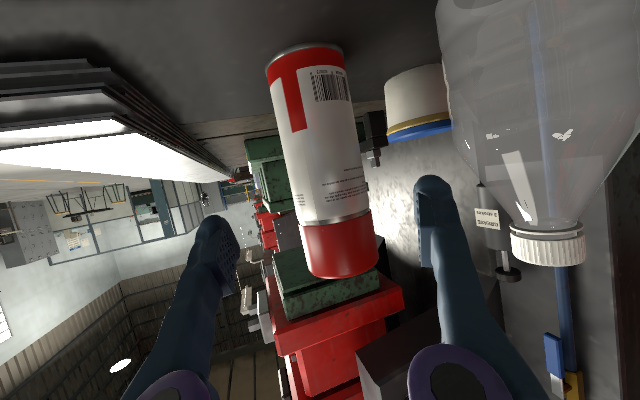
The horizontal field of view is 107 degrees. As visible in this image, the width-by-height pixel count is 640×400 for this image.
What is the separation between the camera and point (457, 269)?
0.073 metres

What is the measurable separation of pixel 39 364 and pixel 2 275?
2.861m

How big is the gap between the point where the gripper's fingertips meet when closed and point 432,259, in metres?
0.062

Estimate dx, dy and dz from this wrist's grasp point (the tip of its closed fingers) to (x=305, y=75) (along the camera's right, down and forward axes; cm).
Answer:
(-1.0, -9.7, 3.3)

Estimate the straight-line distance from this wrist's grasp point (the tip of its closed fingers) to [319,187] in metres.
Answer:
0.046

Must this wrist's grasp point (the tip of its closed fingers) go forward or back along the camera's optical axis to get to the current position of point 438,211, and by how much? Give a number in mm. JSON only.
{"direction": "back", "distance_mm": 37}

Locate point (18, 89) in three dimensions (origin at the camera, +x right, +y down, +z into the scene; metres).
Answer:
(-0.159, -0.058, 0.126)

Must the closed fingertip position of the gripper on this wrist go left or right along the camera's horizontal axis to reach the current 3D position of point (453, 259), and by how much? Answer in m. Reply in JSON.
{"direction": "right", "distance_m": 0.043}

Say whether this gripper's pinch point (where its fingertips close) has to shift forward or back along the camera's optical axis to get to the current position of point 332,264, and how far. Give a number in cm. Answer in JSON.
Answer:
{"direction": "forward", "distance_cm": 4.9}

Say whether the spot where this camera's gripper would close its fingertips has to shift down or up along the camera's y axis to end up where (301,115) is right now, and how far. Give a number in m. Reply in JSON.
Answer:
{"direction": "up", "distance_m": 0.071}

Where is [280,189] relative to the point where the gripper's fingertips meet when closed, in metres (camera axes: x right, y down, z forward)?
(-0.083, -0.031, 0.365)

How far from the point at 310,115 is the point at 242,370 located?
15.400m

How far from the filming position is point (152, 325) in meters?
12.089

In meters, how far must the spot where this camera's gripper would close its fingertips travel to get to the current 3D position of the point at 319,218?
0.047

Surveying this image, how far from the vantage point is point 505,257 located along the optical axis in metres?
0.448

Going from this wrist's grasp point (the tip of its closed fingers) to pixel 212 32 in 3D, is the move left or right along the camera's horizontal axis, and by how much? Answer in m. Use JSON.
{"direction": "left", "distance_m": 0.062}

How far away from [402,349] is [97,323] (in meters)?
13.718

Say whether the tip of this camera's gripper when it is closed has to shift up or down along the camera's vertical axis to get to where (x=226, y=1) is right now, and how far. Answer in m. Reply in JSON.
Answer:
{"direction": "up", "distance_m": 0.107}

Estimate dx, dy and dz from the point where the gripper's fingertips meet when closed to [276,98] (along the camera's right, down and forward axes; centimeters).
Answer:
(-3.3, -8.8, 4.8)

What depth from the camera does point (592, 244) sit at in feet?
1.167
